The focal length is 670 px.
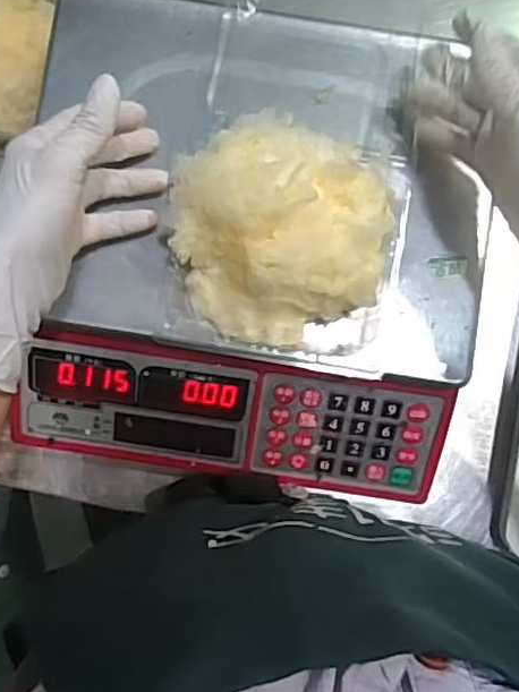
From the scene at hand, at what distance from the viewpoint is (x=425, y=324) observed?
41.7 centimetres

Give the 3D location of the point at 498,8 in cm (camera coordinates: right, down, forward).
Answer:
(19.4, -27.6, 54.5)

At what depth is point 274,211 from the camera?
0.340 metres

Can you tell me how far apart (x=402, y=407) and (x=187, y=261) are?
17.7cm

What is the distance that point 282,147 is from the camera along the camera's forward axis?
1.136 feet

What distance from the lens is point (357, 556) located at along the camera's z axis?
30.2cm

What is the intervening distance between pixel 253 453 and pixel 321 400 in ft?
0.209

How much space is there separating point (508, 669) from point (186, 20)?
0.396m

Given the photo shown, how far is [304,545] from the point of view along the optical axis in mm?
302

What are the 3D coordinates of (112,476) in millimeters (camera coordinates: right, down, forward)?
(-113, 99, 514)

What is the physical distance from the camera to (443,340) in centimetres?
41.8

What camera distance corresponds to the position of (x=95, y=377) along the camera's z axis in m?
0.455

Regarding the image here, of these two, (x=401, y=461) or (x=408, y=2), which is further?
(x=408, y=2)

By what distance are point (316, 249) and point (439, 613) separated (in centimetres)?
18.2

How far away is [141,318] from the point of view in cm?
42.6

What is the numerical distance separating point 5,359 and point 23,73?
280 millimetres

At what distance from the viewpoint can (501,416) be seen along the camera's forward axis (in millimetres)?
516

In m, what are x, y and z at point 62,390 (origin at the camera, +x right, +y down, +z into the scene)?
(-0.136, 0.030, 0.460)

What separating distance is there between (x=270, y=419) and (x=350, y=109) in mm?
211
